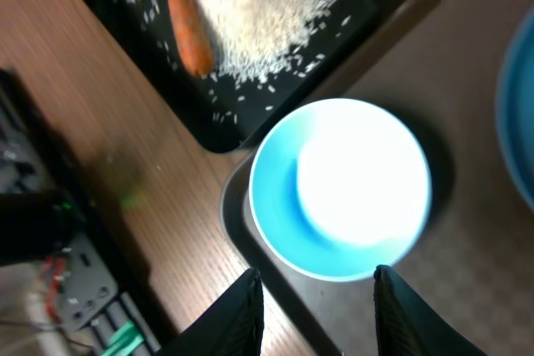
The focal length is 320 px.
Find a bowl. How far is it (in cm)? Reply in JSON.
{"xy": [339, 188], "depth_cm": 25.5}
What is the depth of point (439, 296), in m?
0.23
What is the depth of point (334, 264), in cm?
22.7
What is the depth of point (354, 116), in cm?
22.2
